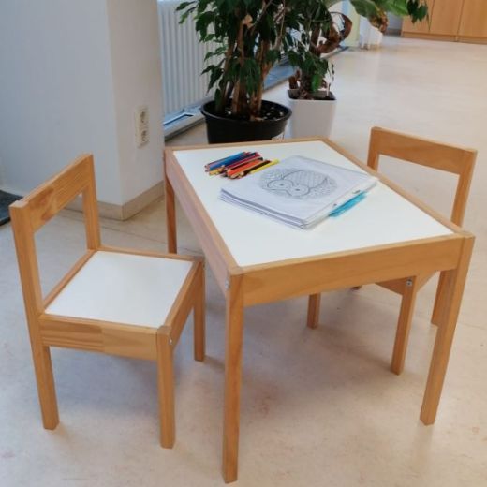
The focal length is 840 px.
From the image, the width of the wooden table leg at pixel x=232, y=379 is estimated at 0.1 ft.
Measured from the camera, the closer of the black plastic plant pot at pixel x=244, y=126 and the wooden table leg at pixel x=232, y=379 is the wooden table leg.
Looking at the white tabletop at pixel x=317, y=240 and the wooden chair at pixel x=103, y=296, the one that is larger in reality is the wooden chair.
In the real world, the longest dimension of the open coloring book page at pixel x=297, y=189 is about 1.1 ft.
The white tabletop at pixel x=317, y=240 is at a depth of 5.4 ft.
